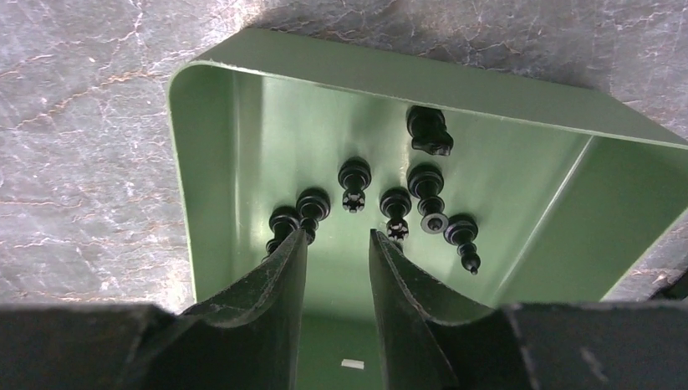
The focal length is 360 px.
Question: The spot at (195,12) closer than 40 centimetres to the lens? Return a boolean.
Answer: True

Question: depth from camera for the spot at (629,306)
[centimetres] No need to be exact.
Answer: About 3 centimetres

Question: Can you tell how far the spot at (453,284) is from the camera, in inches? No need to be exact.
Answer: About 9 inches

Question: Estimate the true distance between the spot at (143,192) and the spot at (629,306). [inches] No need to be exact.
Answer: About 9 inches

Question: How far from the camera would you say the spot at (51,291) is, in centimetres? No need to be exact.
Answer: About 27 centimetres

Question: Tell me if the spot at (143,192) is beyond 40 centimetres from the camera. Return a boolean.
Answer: False

